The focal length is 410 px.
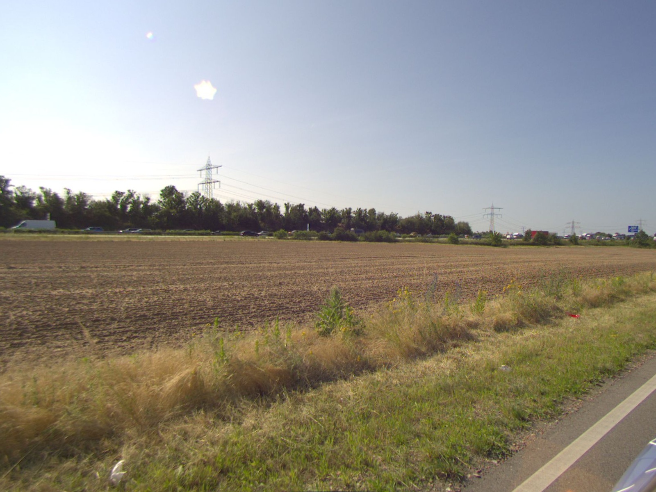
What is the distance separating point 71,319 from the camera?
8383 mm

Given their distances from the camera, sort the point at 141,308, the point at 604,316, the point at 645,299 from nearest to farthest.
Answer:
the point at 604,316 < the point at 141,308 < the point at 645,299

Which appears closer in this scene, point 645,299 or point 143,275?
point 645,299

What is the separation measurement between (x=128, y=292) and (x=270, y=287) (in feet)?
13.9

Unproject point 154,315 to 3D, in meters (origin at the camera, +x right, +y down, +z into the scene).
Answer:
(-3.82, 1.47, 9.07)

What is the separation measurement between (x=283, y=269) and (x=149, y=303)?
1130 centimetres

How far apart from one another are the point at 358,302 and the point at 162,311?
4975mm

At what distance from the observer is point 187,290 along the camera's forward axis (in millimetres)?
12572

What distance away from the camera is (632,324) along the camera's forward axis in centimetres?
753

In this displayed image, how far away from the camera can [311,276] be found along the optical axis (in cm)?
1807

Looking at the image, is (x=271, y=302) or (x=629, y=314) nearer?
(x=629, y=314)

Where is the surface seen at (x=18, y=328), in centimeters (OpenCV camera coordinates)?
(-570, 146, 763)

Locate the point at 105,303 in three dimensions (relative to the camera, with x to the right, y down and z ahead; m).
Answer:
(-5.41, 1.35, 10.04)

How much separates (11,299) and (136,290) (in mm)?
3021

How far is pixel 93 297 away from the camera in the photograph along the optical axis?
432 inches

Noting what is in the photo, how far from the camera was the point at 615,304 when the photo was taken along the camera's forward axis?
10109 mm

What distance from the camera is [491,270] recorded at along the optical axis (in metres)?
22.2

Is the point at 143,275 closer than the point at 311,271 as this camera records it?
Yes

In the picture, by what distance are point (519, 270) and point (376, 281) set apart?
10950mm

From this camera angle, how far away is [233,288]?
44.2 feet

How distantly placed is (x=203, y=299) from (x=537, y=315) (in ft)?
26.6

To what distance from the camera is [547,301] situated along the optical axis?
29.7ft

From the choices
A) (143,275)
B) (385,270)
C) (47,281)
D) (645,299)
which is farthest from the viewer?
(385,270)
